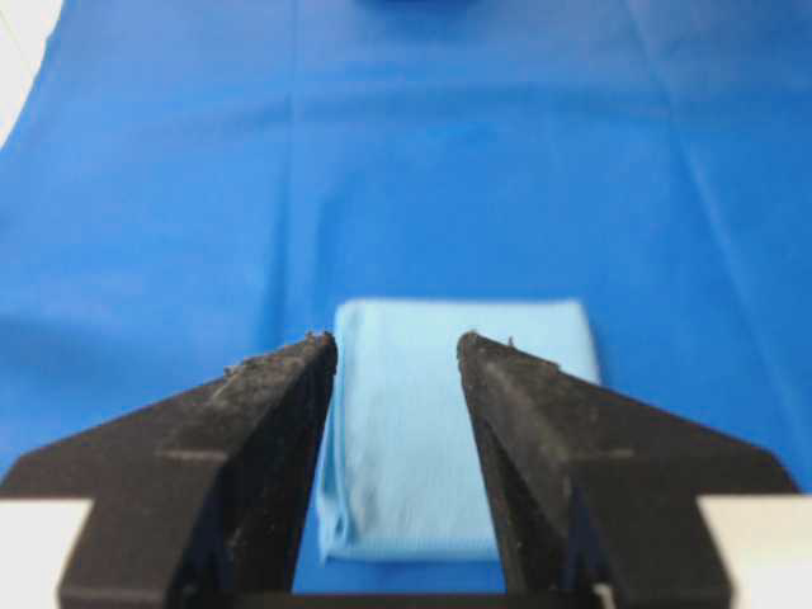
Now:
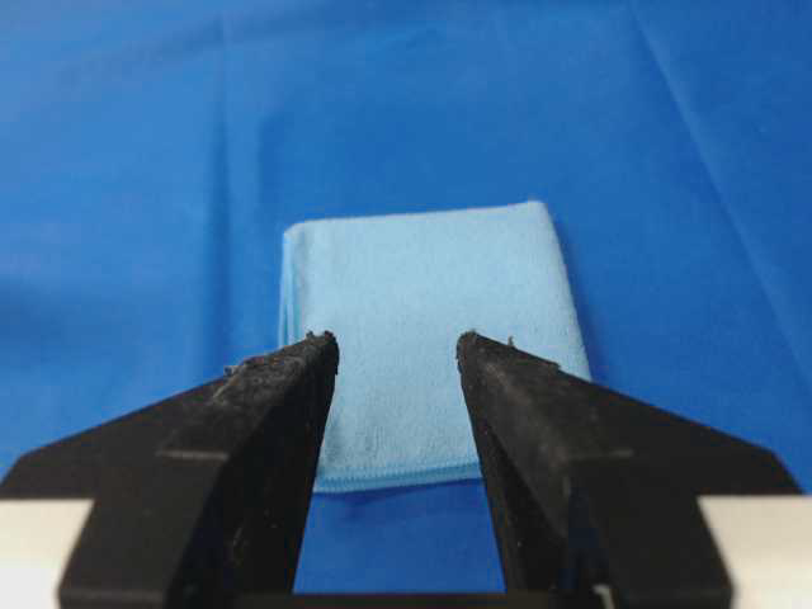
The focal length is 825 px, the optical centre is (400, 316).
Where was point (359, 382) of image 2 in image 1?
[397, 458]
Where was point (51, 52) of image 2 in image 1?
[133, 113]
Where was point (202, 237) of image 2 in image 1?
[260, 304]
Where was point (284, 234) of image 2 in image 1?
[337, 311]
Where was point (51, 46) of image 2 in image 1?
[133, 107]
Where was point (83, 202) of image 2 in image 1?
[152, 259]
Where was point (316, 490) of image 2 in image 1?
[350, 557]
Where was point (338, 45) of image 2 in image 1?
[399, 132]
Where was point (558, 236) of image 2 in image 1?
[591, 336]
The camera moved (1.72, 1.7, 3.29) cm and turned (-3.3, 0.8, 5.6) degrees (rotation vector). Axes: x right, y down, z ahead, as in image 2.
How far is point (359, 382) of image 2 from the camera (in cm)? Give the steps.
Match in image 1: (397, 458)
Lens distortion: small
Without the rotation = (397, 458) rotated by (3.3, -0.8, -5.6) degrees = (397, 410)
Parallax in x = 397 - 359 = 38 px
Pixels from centre = 397 - 400 = -3 px
Depth = (focal length * move right - pixels from centre * move ahead) / parallax = (825 * 1.72 - (-3) * 3.29) / 38 = (1419 - (-9.87)) / 38 = 1428.87 / 38 = 37.6 cm
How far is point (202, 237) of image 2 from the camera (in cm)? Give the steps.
Match in image 1: (260, 304)
Lens distortion: small
Without the rotation = (260, 304) rotated by (3.3, -0.8, -5.6) degrees = (245, 271)
Parallax in x = 245 - 202 = 43 px
Pixels from centre = 245 - 400 = -155 px
Depth = (focal length * move right - pixels from centre * move ahead) / parallax = (825 * 1.72 - (-155) * 3.29) / 43 = (1419 - (-509.95)) / 43 = 1928.95 / 43 = 44.9 cm
